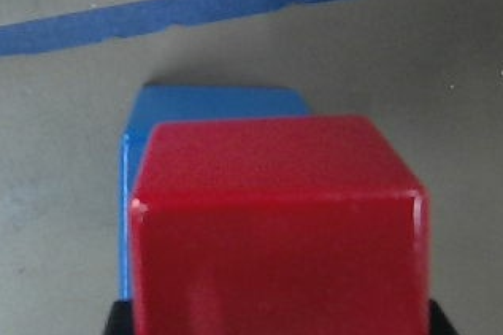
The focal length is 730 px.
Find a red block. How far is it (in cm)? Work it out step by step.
Position in the image: (281, 227)
Edges: (135, 291), (427, 278)
Size in pixels = sqrt((427 - 135)^2 + (291 - 278)^2) = 292 px
True size ≈ 4.9 cm
Distance = focal length * true size / size in pixels = 730 * 4.9 / 292 = 12.3 cm
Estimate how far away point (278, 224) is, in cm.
12.1
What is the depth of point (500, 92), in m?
0.225
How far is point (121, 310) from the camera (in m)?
0.151
